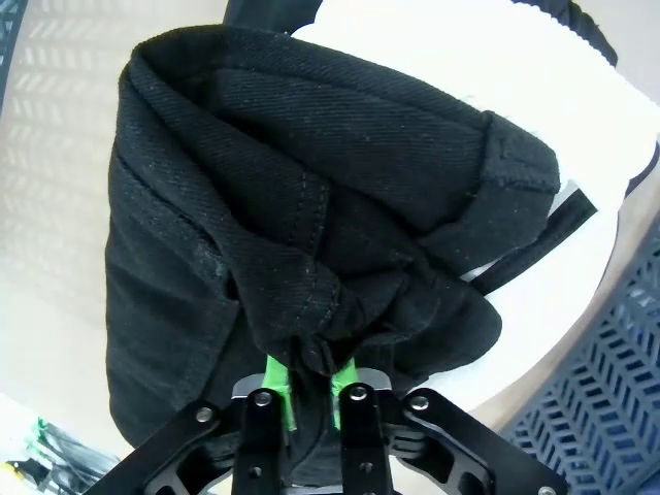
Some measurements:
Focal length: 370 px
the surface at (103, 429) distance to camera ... 0.29 meters
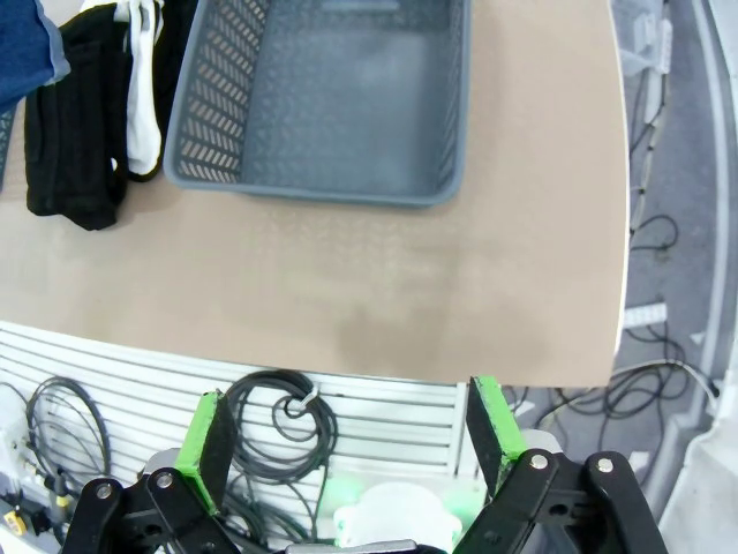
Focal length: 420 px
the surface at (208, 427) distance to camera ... 0.11 meters
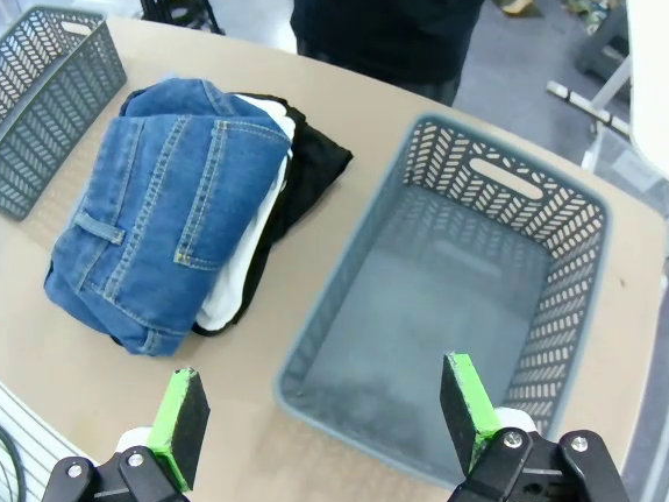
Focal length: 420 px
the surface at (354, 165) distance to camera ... 0.51 meters
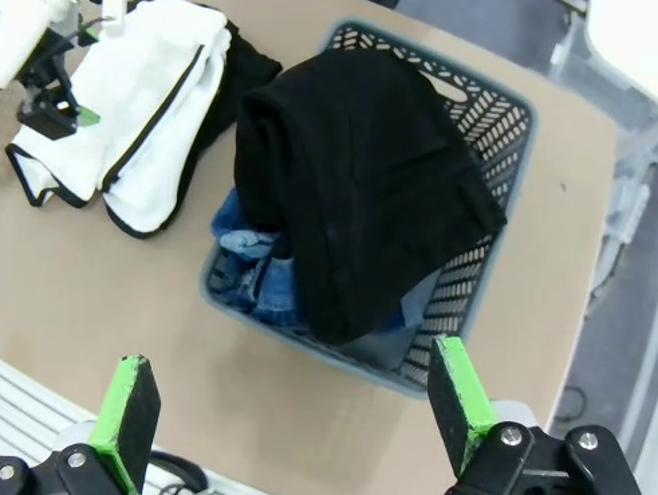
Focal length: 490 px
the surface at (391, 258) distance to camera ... 0.39 meters
